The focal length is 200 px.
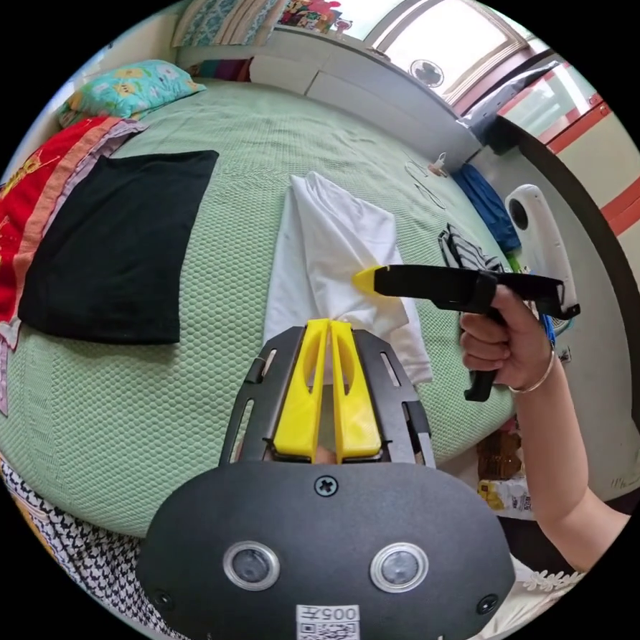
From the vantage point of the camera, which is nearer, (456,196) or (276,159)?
(276,159)

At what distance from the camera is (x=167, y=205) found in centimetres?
18.1

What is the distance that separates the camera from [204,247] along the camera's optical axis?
0.19 metres

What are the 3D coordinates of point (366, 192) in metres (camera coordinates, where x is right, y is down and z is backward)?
(0.093, -0.262, -0.360)

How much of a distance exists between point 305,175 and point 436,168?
992 mm

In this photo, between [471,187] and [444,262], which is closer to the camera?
[444,262]

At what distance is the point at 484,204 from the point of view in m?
0.90

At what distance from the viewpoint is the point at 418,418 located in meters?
0.07

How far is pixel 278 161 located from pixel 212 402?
38.1 centimetres

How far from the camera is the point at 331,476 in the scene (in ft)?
0.15

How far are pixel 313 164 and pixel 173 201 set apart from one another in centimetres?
26.4

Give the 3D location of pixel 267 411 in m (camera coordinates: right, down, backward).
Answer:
(-0.020, 0.034, -0.070)

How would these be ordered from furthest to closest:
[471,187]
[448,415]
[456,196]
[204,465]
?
[471,187] → [456,196] → [448,415] → [204,465]

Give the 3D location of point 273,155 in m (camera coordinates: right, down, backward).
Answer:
(-0.091, -0.309, -0.301)

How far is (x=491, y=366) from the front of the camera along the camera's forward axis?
14.3cm

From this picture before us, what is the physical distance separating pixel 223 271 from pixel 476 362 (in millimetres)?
261

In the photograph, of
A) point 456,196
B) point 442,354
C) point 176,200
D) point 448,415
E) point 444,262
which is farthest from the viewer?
point 456,196

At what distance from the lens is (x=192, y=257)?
0.18 meters

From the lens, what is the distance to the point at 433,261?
36.7 cm

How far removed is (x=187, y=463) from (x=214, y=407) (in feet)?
0.19

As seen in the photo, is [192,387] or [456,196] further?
[456,196]

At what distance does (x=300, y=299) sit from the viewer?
0.691ft

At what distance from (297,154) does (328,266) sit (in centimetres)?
29.8
